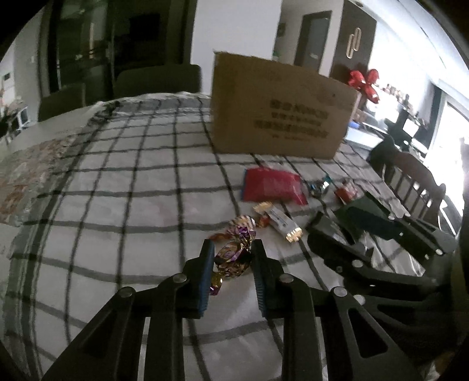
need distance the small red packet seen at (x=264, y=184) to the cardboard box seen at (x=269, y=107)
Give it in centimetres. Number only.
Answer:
10.9
